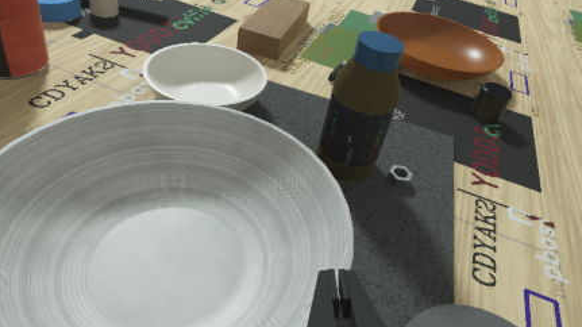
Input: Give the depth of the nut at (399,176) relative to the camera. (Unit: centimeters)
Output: Depth: 33.5 centimeters.
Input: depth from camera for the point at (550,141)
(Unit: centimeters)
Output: The depth is 41.5 centimeters.
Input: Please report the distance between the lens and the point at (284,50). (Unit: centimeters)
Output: The point at (284,50) sits about 46.5 centimeters away.
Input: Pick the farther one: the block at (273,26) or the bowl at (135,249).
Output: The block.
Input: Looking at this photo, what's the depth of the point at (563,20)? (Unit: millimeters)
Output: It's about 719 millimeters away.
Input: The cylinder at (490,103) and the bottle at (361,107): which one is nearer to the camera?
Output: The bottle, it seems.
